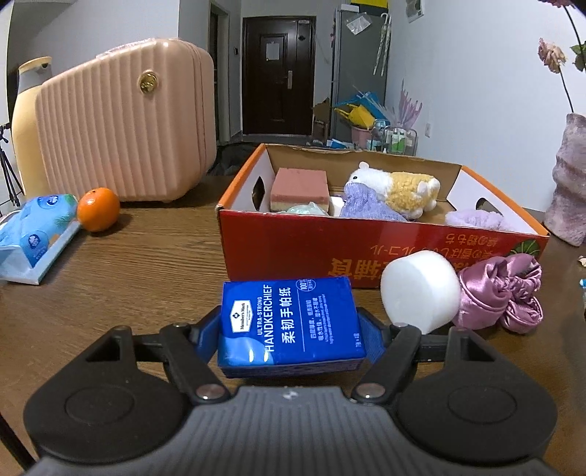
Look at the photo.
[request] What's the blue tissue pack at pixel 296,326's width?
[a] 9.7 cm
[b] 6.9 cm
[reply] b
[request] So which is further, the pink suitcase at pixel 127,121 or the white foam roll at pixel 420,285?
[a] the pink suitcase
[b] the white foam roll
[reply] a
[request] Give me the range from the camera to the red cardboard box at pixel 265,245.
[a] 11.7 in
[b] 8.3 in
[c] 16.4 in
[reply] b
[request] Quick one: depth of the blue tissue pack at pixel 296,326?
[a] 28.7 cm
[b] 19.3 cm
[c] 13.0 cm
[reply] c
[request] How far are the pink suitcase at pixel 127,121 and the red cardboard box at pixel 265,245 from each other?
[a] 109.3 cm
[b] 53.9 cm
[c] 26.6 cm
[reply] c
